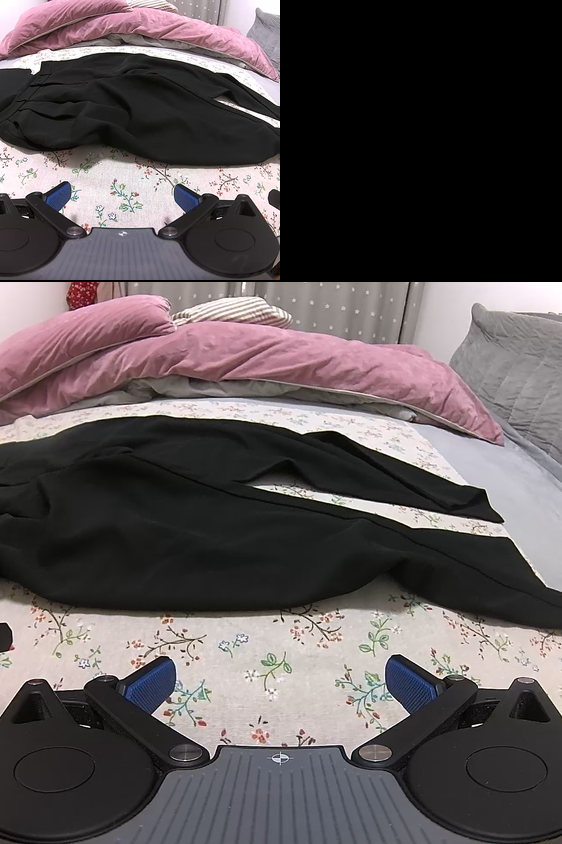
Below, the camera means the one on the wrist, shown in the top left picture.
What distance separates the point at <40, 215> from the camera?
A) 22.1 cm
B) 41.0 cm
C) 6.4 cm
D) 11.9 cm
C
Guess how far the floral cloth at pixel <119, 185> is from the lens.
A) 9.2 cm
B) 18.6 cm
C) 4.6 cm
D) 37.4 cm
B
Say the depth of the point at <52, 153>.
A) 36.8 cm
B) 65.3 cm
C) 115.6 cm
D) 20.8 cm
D
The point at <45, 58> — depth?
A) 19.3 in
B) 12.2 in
A
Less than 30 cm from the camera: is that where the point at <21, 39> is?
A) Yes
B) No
B
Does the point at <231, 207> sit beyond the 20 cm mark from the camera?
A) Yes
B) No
B
